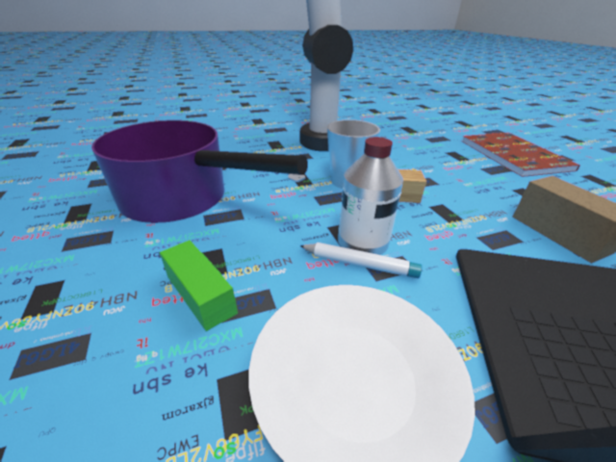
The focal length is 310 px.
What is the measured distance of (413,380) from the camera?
265mm

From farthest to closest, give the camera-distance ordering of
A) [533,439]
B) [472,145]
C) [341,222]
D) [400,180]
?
1. [472,145]
2. [341,222]
3. [400,180]
4. [533,439]

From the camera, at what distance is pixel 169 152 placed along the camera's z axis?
1.816 ft

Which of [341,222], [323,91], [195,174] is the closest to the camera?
[341,222]

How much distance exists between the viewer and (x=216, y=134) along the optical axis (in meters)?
0.476

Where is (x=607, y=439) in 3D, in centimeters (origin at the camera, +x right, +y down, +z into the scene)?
(14.2, 9.9, 14.9)

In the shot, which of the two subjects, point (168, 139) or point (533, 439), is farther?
point (168, 139)

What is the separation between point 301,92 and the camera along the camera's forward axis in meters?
1.098

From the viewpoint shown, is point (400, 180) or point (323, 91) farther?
point (323, 91)

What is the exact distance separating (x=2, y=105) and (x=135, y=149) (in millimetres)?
745

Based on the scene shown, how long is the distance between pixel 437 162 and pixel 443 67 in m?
1.238

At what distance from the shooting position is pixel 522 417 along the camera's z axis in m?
0.236

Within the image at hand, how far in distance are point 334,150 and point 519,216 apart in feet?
0.968

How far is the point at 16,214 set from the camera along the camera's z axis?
0.461 metres

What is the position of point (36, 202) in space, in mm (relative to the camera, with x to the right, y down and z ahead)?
(-422, -44, 487)

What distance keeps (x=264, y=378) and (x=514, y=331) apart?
237 millimetres

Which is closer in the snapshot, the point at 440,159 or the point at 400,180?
the point at 400,180

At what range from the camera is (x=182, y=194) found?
43.6cm

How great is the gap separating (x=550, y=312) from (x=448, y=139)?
0.538 metres

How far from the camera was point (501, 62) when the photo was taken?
1786 mm

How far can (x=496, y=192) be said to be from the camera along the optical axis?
541 millimetres

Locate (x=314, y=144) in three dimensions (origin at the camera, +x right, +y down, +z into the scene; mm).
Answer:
(13, -183, 665)

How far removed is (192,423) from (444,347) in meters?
0.214
